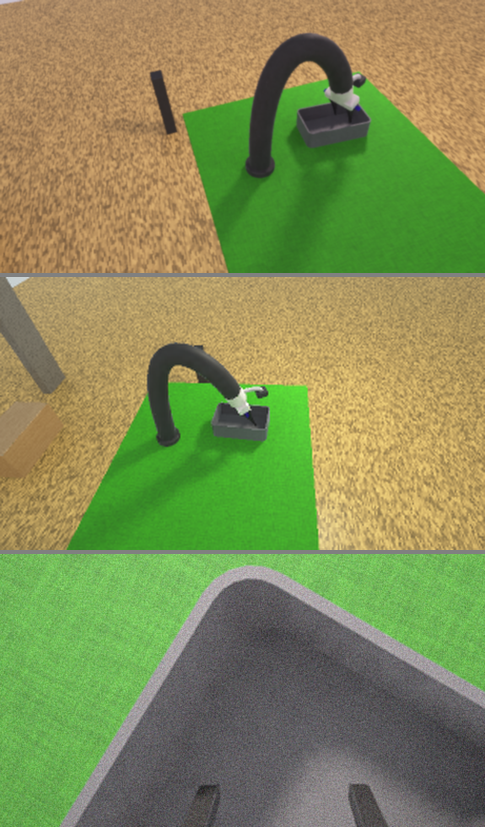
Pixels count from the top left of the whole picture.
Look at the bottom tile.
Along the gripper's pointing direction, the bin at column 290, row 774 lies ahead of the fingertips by 0.9 inches.
